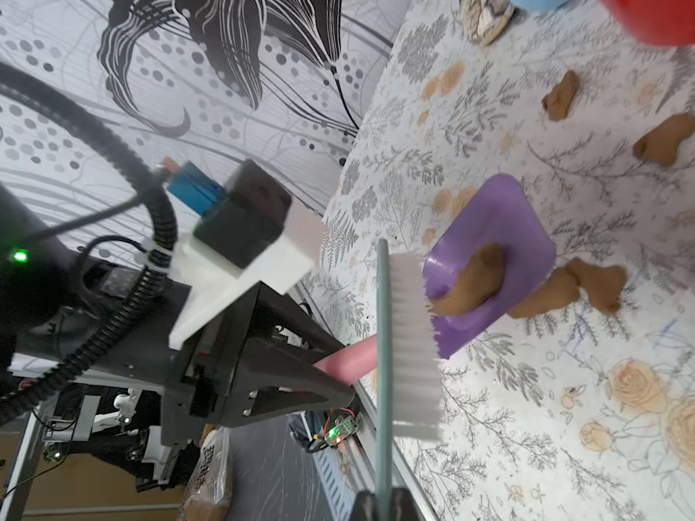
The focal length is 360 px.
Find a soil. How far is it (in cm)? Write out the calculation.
Pixel: (472, 283)
Edge pixels: (458, 271), (487, 299)
Size in pixels = √((487 − 458)² + (299 − 271)²) = 40 px
True size ≈ 2.1 cm
Distance from the camera = focal length × true size ÷ size in pixels = 360 × 2.1 ÷ 40 = 18.9 cm
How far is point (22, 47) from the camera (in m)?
0.479
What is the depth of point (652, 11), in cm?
22.3
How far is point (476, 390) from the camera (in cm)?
31.5
